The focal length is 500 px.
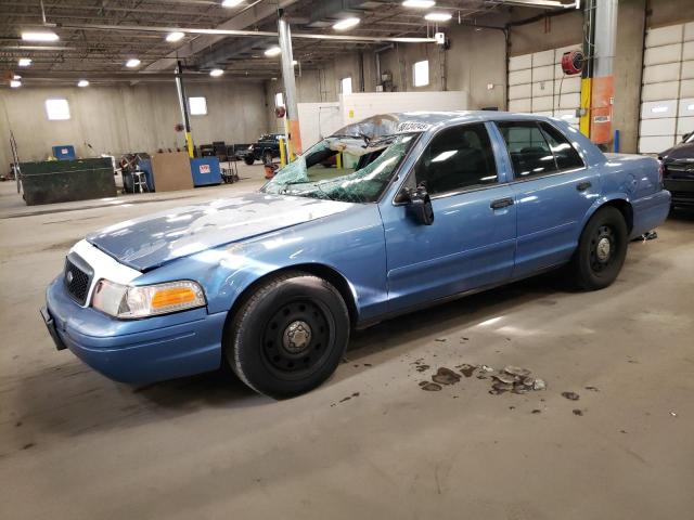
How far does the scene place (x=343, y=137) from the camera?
3.88 m

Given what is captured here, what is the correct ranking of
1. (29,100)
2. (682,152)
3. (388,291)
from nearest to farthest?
(388,291) < (682,152) < (29,100)

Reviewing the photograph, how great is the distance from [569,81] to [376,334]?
13.4 meters

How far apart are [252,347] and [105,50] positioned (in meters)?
20.2

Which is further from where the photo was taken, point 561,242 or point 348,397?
point 561,242

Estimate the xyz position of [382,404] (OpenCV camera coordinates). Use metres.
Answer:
(0.18, 0.75, 2.60)

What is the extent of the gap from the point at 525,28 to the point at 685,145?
10.3 m

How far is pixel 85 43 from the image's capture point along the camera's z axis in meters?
17.5

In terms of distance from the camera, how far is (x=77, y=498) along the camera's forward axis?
6.68ft

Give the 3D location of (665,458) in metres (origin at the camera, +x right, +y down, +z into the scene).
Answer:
(1.31, 0.82, 2.06)

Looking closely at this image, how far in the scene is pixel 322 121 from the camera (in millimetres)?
15406

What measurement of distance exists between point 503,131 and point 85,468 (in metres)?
3.17

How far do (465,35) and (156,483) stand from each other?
18348mm

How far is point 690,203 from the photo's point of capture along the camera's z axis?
21.0 ft

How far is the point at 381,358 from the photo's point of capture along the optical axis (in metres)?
3.14

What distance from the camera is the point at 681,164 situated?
634 centimetres

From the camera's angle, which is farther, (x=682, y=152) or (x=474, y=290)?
(x=682, y=152)

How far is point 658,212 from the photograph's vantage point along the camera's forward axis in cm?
437

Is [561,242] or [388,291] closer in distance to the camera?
[388,291]

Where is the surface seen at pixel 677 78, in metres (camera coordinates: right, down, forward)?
(7.96, -4.38, 12.07)

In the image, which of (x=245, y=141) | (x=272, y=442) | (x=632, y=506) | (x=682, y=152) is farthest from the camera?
(x=245, y=141)

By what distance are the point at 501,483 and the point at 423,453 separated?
35 centimetres

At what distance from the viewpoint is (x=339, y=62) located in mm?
24547
